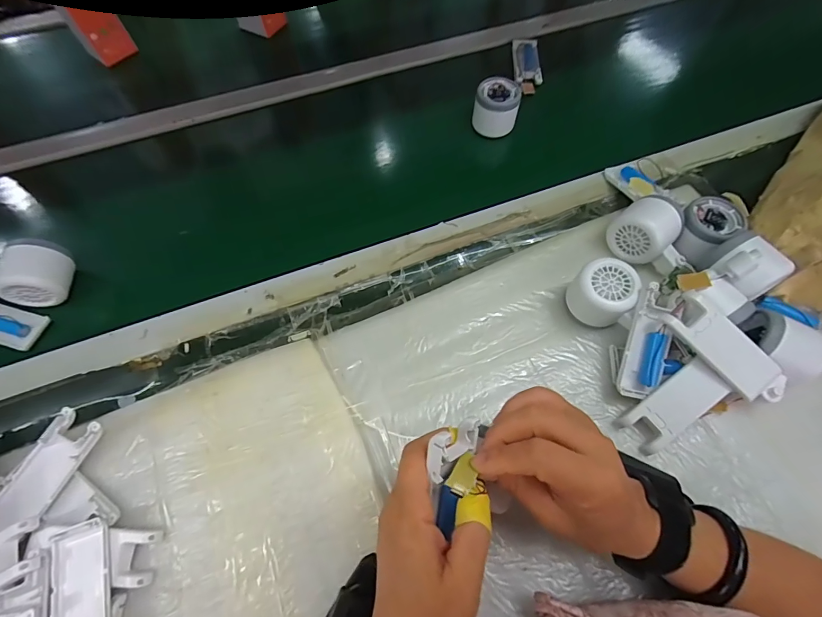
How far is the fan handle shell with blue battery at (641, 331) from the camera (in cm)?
35.9
